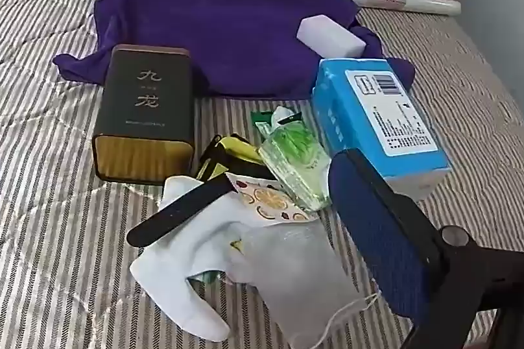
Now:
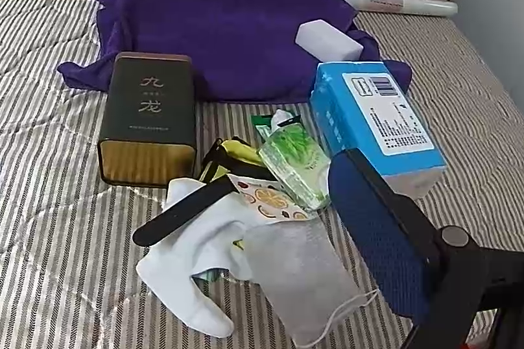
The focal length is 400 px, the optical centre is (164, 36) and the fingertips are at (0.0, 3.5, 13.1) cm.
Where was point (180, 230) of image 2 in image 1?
[177, 230]
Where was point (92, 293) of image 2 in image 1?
[84, 293]
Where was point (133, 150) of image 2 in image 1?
[128, 146]
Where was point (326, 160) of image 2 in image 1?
[327, 159]
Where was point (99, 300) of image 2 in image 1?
[91, 300]
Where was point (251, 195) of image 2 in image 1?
[250, 195]
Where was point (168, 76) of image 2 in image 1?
[166, 70]
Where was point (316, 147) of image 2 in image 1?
[317, 146]
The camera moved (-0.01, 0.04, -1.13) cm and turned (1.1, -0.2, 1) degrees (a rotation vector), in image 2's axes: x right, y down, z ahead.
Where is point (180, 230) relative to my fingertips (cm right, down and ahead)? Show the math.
In image 1: (177, 230)
Lens distortion: too large to triangulate
Estimated depth ≈ 26.6 cm
Right of the camera ≈ 1.2 cm
Down from the camera ≈ 14.1 cm
From the fingertips = (right, down, depth) - fingertips = (1.2, 14.1, 26.6) - (0.0, 3.5, 13.1) = (1.2, 10.6, 13.5) cm
Would the fingertips close on that exact spot? no
